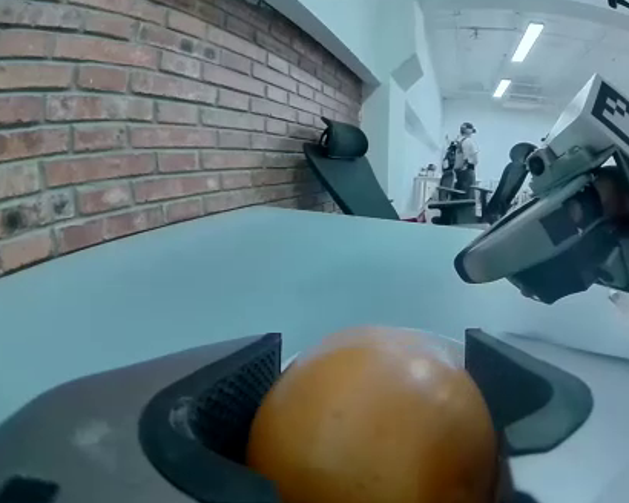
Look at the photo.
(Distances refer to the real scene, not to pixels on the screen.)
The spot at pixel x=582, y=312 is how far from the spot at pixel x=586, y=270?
11.5 centimeters

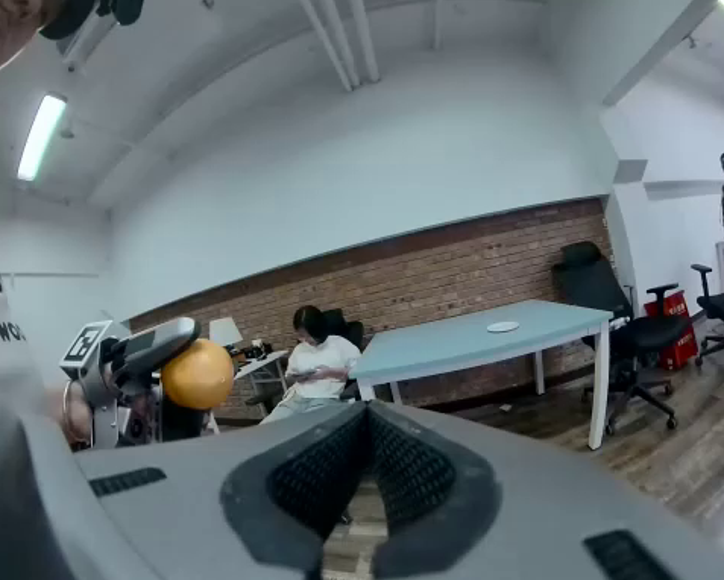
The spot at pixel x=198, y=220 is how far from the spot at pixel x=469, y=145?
247.4 centimeters

